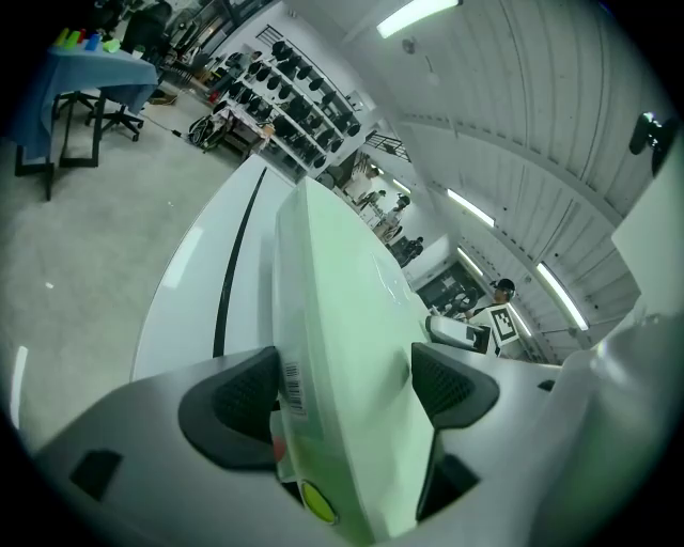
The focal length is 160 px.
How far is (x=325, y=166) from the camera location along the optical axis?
3.03 meters

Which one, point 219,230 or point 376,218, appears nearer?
point 219,230

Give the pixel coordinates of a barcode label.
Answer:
(293,386)

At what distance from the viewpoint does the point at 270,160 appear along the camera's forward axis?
2.62 m

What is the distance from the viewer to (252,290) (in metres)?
0.15

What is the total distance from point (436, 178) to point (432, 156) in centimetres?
79.6

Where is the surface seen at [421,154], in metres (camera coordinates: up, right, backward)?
(2.841, 1.924, -3.297)

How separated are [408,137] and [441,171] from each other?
1115 mm

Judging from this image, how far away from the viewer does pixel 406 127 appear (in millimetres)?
2774

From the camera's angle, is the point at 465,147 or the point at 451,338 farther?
the point at 465,147

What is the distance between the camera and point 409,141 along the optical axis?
119.84 inches

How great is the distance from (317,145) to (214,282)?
307.6cm

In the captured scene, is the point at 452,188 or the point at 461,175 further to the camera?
the point at 452,188

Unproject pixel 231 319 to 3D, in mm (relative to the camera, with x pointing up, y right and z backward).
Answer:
(-43, -94, -115)

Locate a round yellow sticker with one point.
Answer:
(315, 500)

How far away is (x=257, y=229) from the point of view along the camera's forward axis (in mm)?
211

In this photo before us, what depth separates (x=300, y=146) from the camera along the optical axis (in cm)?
229.6

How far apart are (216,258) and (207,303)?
0.05 metres

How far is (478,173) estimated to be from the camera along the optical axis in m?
2.09
